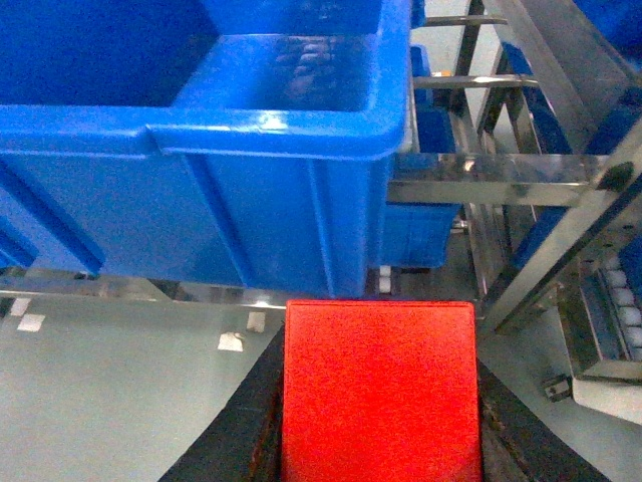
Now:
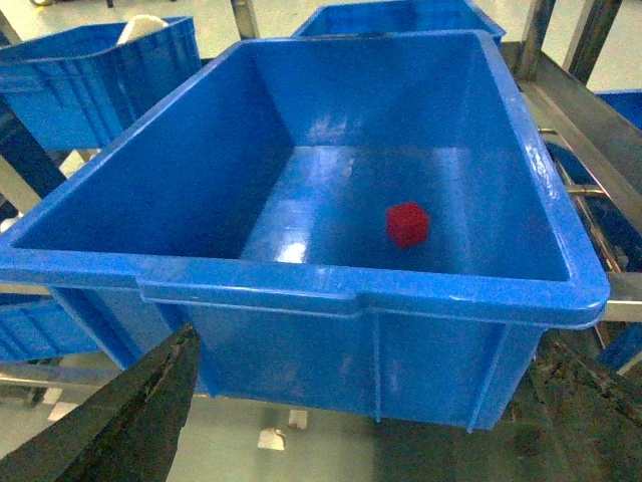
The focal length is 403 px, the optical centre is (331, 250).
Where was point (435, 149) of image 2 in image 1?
[364, 35]
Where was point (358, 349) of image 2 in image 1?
[192, 205]
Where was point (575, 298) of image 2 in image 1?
[356, 124]
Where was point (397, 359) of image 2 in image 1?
[234, 215]
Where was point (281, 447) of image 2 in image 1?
[240, 348]
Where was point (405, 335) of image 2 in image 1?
[226, 185]
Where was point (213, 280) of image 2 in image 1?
[6, 124]
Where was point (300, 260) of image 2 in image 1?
hidden
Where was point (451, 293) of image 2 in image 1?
[236, 124]
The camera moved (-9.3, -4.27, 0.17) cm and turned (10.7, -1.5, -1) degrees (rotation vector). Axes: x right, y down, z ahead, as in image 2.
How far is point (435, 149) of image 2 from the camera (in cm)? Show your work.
In image 1: (364, 35)
Lens distortion: small
Without the rotation = (364, 35) rotated by (-10.7, 1.5, 1) degrees = (375, 124)
Parallax in x = 375 - 435 = -60 px
Pixels from centre = 375 - 331 = 44 px
Depth = (focal length × move right - pixels from centre × move ahead) / parallax = (403 × (-9.3) - 44 × 0.17) / (-60) = (-3747.9 - 7.48) / (-60) = -3755.38 / (-60) = 62.6 cm
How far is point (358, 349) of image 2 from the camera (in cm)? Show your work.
In image 1: (192, 205)
Lens distortion: small
Without the rotation = (192, 205) rotated by (-10.7, 1.5, 1) degrees = (204, 278)
Parallax in x = 204 - 358 = -154 px
Pixels from centre = 204 - 331 = -127 px
Depth = (focal length × move right - pixels from centre × move ahead) / parallax = (403 × (-9.3) - (-127) × 0.17) / (-154) = (-3747.9 - (-21.59)) / (-154) = -3726.31 / (-154) = 24.2 cm
